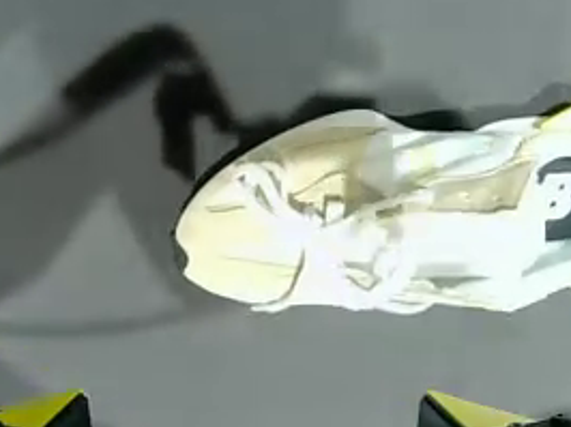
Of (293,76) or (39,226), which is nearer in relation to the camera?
(293,76)

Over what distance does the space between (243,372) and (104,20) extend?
0.280 meters

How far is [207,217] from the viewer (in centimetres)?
24.9

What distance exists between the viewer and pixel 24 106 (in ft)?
0.972

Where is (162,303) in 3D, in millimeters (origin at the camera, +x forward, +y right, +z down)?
(326, -92, 67)

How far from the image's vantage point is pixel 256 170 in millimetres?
235

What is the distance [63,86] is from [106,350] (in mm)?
211

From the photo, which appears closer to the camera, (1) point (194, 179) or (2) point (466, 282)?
(2) point (466, 282)

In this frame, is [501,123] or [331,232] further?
[501,123]

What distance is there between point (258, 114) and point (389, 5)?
11.2 centimetres

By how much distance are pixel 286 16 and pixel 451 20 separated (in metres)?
0.108

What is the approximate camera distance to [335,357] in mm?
327

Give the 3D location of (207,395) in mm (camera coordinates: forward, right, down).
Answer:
(343, -63, 147)

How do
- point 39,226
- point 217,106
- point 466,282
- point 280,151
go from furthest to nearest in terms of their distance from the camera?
point 39,226
point 217,106
point 280,151
point 466,282

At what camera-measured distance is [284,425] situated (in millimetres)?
346

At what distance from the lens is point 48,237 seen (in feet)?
1.050

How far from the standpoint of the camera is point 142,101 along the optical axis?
291 mm

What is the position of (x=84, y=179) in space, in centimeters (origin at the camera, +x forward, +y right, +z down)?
(30.7, -14.5, -2.6)

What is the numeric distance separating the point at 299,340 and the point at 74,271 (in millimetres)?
182

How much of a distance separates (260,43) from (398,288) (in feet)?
0.569

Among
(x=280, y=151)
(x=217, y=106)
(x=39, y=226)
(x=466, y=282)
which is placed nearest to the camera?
(x=466, y=282)

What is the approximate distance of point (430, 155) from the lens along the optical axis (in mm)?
219

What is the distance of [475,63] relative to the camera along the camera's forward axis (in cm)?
27.0
